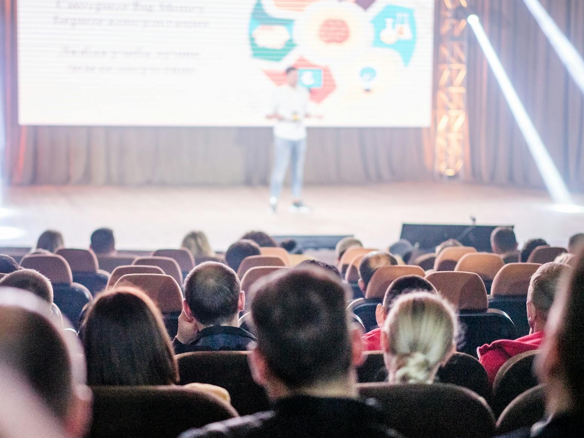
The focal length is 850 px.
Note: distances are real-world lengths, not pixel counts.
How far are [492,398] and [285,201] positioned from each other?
7518 mm

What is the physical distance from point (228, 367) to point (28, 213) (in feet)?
21.4

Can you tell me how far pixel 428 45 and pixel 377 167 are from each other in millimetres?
2042

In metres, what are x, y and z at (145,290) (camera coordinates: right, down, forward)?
(-0.57, 0.28, 3.27)

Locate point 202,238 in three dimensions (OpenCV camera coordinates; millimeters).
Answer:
(-566, 126, 5355)

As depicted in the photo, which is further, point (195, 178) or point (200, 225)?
point (195, 178)

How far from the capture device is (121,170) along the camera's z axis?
432 inches

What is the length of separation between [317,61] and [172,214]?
2.98 metres

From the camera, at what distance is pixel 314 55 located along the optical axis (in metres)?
10.3

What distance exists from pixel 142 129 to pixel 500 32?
5083 mm

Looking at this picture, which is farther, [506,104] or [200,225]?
[506,104]

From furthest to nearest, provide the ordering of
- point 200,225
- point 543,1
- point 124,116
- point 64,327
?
point 543,1
point 124,116
point 200,225
point 64,327

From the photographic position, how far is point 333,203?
31.6ft

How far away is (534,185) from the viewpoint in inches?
472

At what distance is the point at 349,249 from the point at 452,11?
6.91 meters

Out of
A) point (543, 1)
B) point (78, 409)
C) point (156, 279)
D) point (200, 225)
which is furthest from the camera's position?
point (543, 1)

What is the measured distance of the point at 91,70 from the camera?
960cm

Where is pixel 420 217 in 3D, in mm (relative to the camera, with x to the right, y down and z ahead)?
(1277, -18, 8576)

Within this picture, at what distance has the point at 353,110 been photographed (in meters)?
10.4

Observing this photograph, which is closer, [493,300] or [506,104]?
[493,300]

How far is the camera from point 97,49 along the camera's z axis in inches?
376

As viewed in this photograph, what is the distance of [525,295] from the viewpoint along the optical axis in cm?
387

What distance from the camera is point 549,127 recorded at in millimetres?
12185
